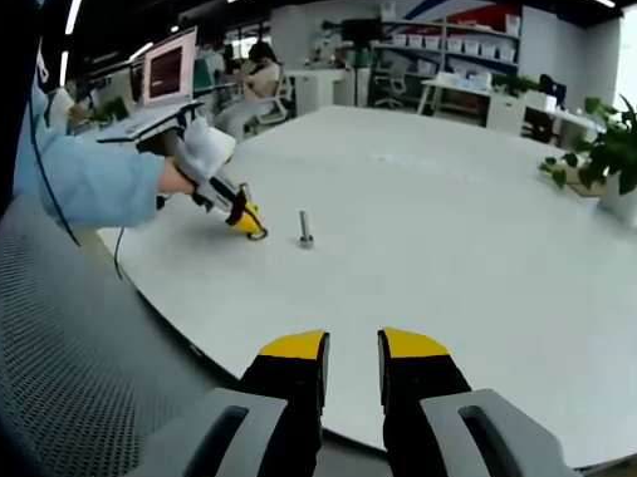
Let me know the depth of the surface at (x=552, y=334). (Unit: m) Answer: 0.227 metres
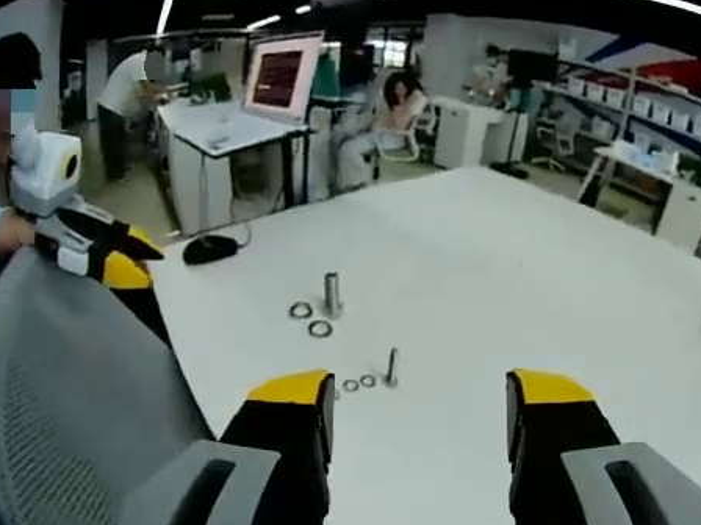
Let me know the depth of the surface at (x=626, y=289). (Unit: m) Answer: 0.522 metres
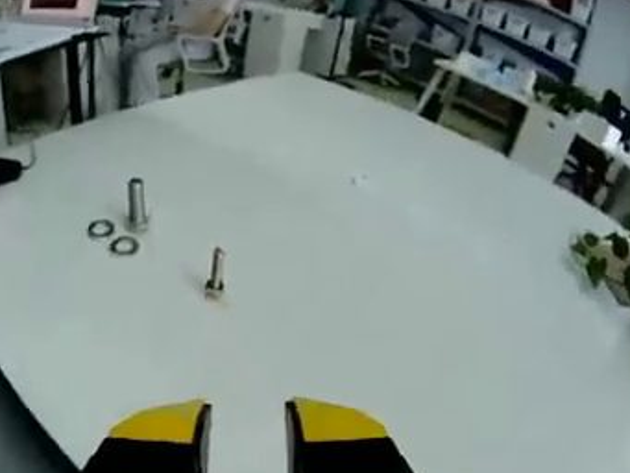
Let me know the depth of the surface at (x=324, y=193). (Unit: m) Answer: 0.631 metres
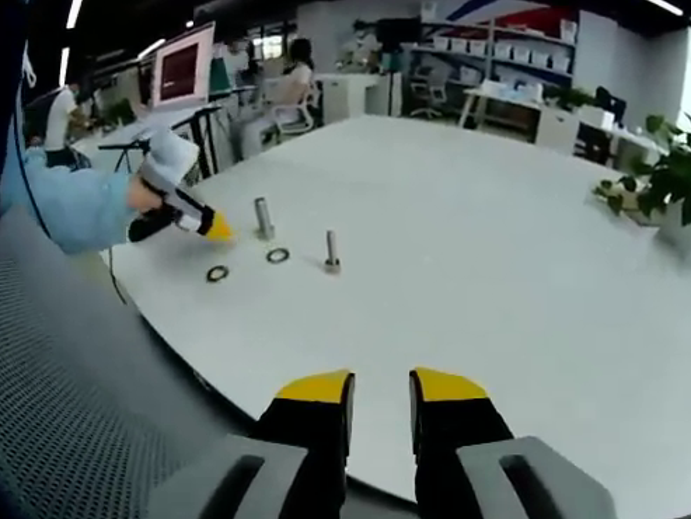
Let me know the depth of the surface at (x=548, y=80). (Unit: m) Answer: 3.446 metres
